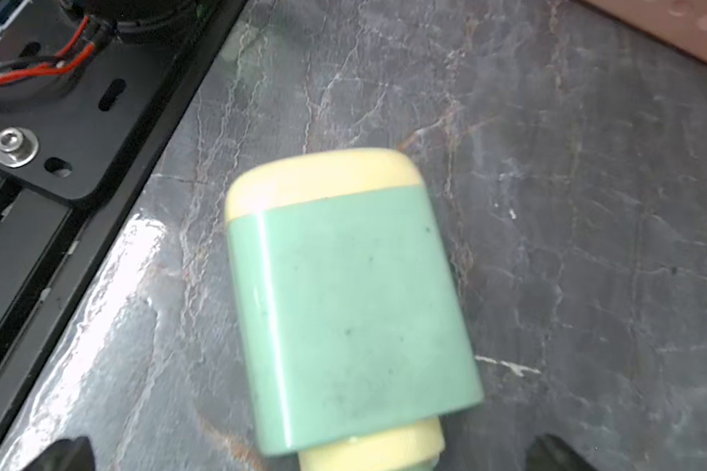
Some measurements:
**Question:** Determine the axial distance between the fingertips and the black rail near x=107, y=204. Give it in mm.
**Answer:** approx. 108 millimeters

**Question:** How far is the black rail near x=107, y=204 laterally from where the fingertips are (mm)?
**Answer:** left: 82 millimeters

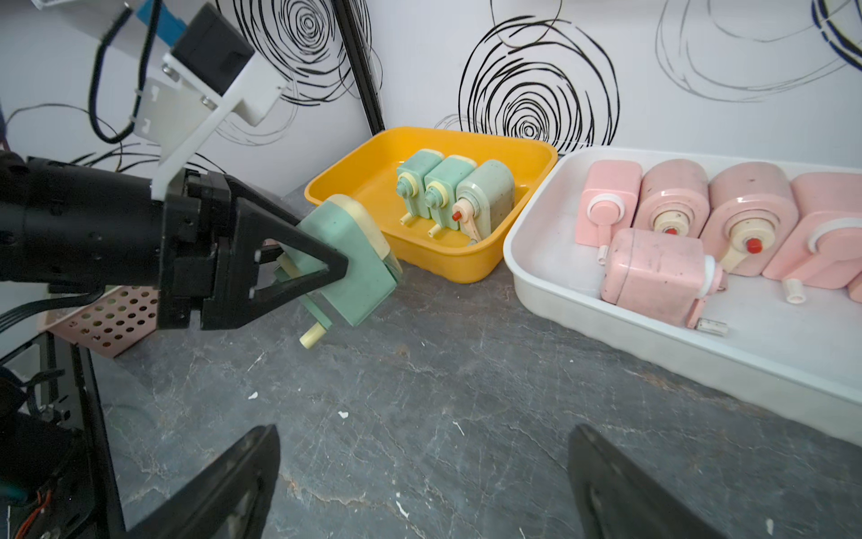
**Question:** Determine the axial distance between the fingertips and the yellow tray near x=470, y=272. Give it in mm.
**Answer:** approx. 253 millimeters

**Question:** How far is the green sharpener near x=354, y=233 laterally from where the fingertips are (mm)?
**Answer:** left: 51 millimeters

